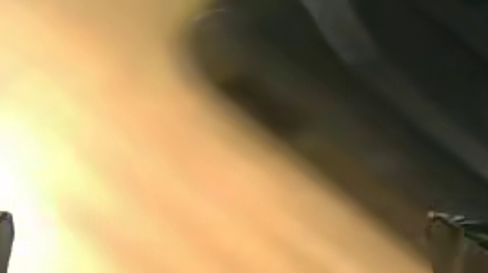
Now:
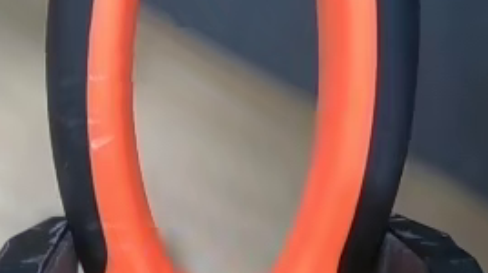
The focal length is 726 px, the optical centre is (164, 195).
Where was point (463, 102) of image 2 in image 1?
out of view
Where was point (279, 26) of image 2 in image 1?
out of view
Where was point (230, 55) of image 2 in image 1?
out of view
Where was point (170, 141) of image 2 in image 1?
out of view
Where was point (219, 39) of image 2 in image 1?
out of view
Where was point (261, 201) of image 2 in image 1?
out of view
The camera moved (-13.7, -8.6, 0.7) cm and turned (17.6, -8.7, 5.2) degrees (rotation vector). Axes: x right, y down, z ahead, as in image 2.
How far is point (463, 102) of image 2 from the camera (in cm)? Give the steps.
In image 1: out of view, so can't triangulate
Depth ≈ 23.3 cm
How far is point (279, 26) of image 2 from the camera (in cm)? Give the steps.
In image 1: out of view, so can't triangulate
Depth ≈ 25.0 cm
